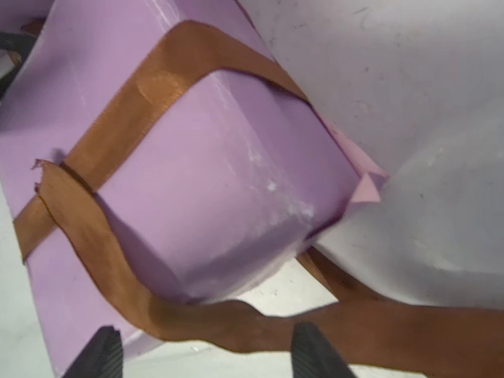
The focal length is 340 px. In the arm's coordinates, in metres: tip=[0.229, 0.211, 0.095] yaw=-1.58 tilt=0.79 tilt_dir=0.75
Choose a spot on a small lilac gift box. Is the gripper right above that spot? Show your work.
Small lilac gift box: pixel (237, 177)
Where the gripper would land: (303, 275)
Error right in the image ≈ 0.009 m, ignoring height (the point only appears left of the landing spot because of the viewpoint)
Error up in the image ≈ 0.044 m
Image right, in the arm's axes = (cos(yaw), sin(yaw)) = (cos(-1.58), sin(-1.58)) = (-0.009, -1.000)
Image up, in the arm's axes = (-sin(yaw), cos(yaw)) = (1.000, -0.009)
Move = error right × image right + error up × image up = 0.009 × (-0.009, -1.000) + 0.044 × (1.000, -0.009) = (0.044, -0.009) m
Target = tip + move = (0.229, 0.211) + (0.044, -0.009) = (0.273, 0.202) m
Length of the move = √(0.044² + (-0.009)²) = 0.045 m
Lined up (within 0.02 m)? 0.045 ≥ 0.02, so no
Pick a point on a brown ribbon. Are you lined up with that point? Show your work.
Brown ribbon: pixel (485, 352)
Where the gripper would land: (303, 275)
Error right in the image ≈ 0.067 m
Error up in the image ≈ -0.012 m
Image right, in the arm's axes = (cos(yaw), sin(yaw)) = (cos(-1.58), sin(-1.58)) = (-0.009, -1.000)
Image up, in the arm's axes = (-sin(yaw), cos(yaw)) = (1.000, -0.009)
Move = error right × image right + error up × image up = 0.067 × (-0.009, -1.000) + (-0.012) × (1.000, -0.009) = (-0.013, -0.067) m
Target = tip + move = (0.229, 0.211) + (-0.013, -0.067) = (0.216, 0.144) m
Length of the move = √((-0.013)² + (-0.067)²) = 0.068 m
Lined up (within 0.02 m)? 0.068 ≥ 0.02, so no
